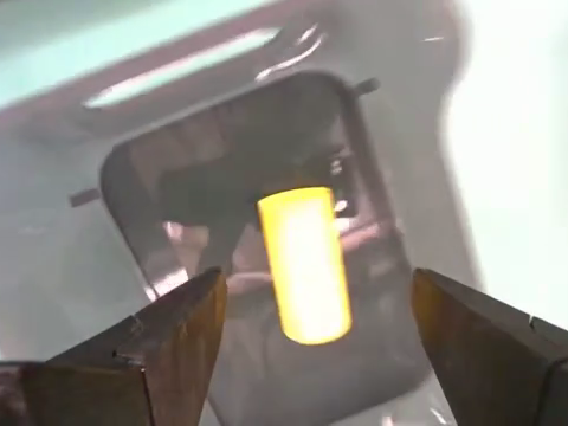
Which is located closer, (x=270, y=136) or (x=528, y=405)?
(x=528, y=405)

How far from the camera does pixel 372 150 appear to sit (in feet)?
0.602

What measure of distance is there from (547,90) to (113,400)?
22.0cm

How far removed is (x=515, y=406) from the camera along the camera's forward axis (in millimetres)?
66

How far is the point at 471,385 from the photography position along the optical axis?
0.078m

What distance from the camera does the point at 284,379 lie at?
20.3 centimetres

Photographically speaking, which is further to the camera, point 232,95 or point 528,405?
point 232,95

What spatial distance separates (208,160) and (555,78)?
0.172m

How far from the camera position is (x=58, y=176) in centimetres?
17.1

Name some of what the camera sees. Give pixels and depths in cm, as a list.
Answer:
- yellow block (307, 263): 14.6 cm

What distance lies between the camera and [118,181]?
17.4cm

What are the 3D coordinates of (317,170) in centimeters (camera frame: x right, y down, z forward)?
(1.6, -2.0, 18.2)

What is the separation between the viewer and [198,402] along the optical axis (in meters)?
0.083

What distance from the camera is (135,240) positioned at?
18.1 centimetres

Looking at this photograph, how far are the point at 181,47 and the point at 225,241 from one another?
8.9cm

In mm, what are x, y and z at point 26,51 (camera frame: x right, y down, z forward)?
(-108, -68, 160)

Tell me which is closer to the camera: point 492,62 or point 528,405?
point 528,405

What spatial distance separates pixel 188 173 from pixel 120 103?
0.137 feet
